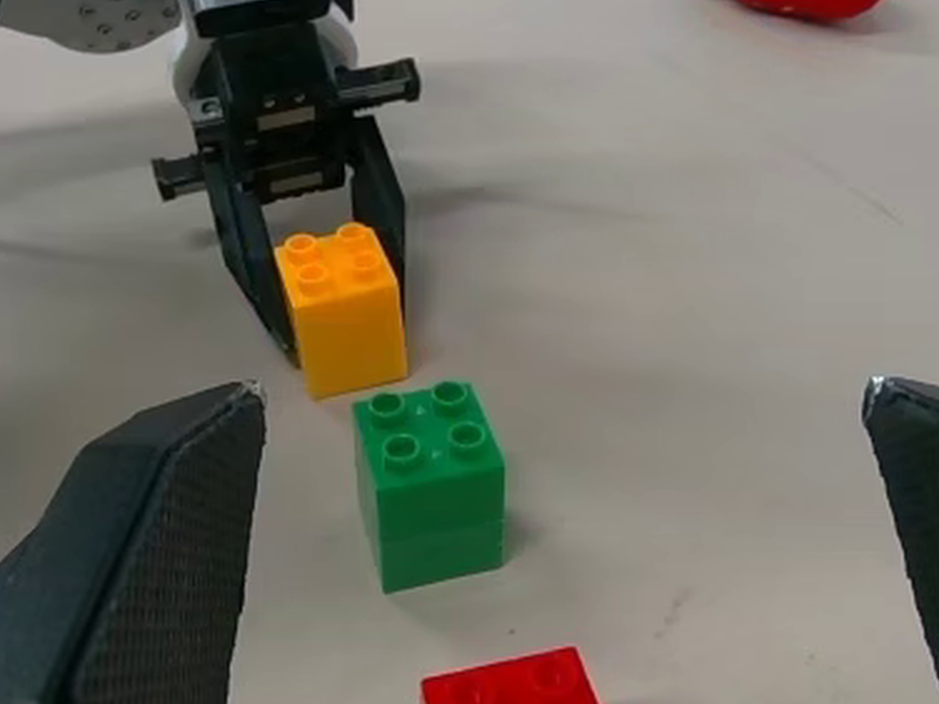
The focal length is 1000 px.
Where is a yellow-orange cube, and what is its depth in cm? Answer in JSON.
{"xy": [343, 293], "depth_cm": 28.2}
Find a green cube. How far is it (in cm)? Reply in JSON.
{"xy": [430, 468], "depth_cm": 22.7}
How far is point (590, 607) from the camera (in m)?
0.24
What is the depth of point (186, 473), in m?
0.08
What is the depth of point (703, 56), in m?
0.52
